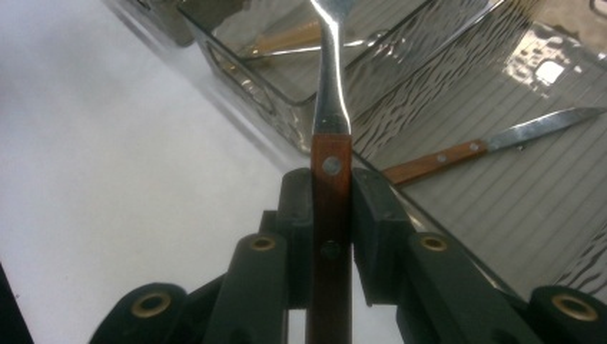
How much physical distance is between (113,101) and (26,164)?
0.323 feet

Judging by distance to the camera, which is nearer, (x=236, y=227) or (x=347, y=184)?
(x=347, y=184)

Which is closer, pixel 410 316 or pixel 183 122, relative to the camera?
pixel 410 316

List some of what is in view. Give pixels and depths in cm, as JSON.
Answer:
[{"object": "knife", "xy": [486, 146], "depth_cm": 24.8}]

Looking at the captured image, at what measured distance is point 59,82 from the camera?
1.100ft

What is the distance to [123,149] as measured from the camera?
29.0 cm

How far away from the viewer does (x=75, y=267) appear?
0.25 m

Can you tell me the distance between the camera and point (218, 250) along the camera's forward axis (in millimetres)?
241

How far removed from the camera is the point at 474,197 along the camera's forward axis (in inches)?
9.30

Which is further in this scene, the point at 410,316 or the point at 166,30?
the point at 166,30

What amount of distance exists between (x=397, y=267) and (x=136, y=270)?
0.23 m

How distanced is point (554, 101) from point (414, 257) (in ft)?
0.94

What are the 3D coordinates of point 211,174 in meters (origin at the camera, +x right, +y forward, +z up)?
(-0.080, 0.270, -0.002)

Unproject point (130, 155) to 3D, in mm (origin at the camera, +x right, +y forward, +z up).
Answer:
(-159, 287, 16)

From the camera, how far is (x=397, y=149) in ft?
0.84

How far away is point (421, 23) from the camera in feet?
0.77

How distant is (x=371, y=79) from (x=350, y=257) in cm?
18.4

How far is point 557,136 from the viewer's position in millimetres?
250
